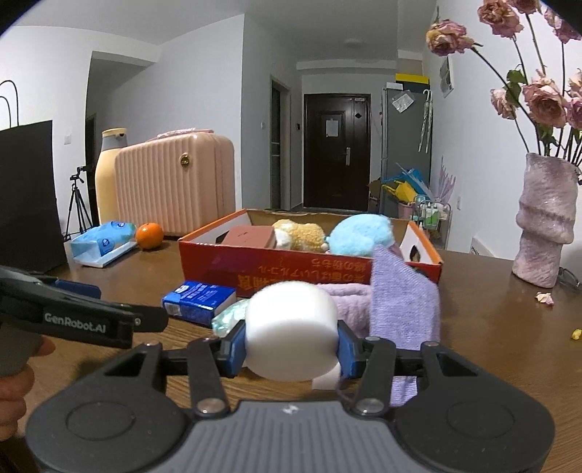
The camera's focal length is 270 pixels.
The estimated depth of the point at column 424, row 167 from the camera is 2552 millimetres.
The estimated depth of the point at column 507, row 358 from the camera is 207 millimetres.
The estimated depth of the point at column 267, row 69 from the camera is 2819 millimetres.
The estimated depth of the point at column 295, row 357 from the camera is 121 millimetres.
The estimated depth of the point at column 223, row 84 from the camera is 2403 millimetres.
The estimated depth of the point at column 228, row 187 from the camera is 600 millimetres.
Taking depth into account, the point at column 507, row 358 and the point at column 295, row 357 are 250 millimetres apart.
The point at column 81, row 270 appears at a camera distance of 414 millimetres.
